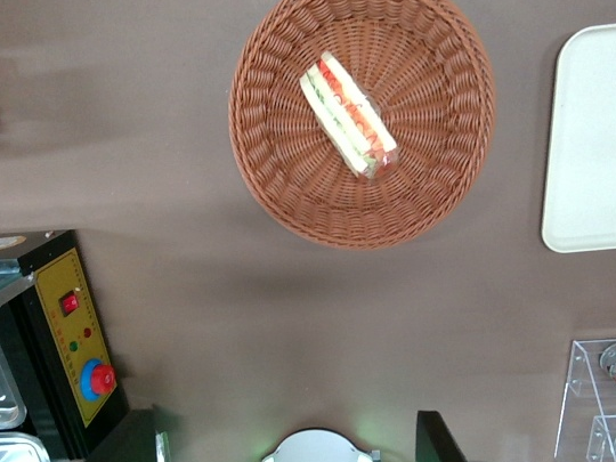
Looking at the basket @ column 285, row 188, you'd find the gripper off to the right in this shot.
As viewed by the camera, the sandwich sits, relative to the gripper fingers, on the right.
